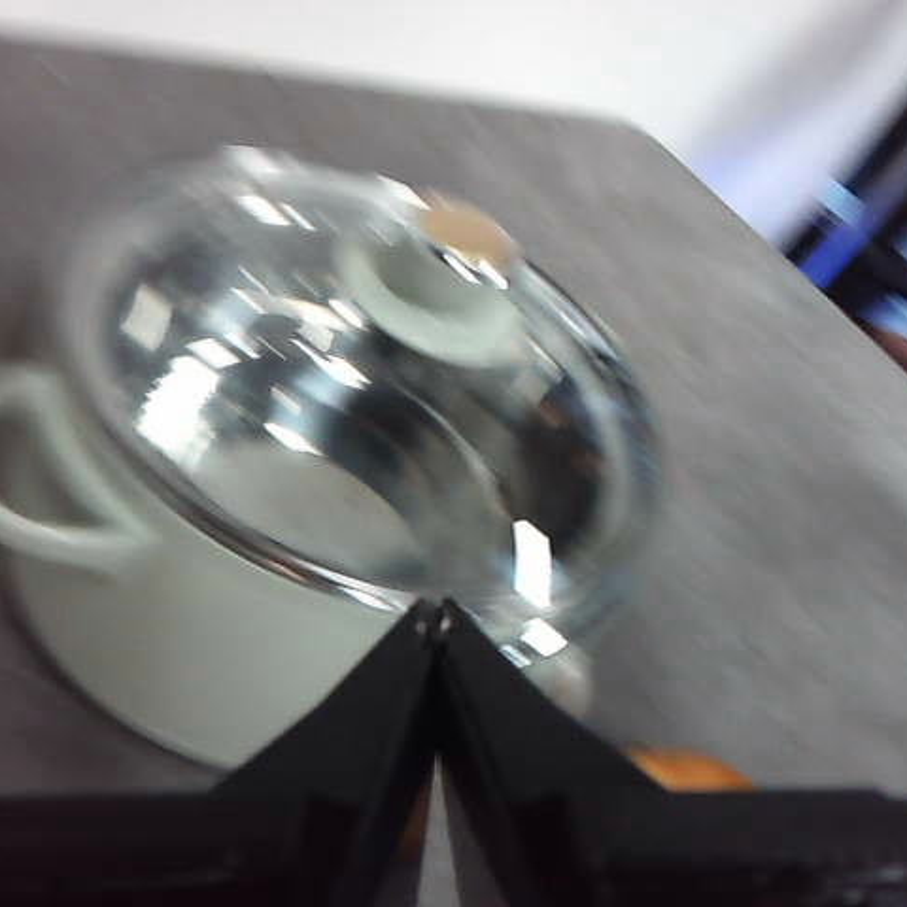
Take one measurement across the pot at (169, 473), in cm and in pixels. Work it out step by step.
Physical size ≈ 21.4 cm
Opposite edges: (121, 719), (519, 249)
Apparent size = √((519 − 121)² + (719 − 249)²) = 616 px
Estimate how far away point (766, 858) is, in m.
0.05
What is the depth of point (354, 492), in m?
0.43
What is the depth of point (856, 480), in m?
0.70
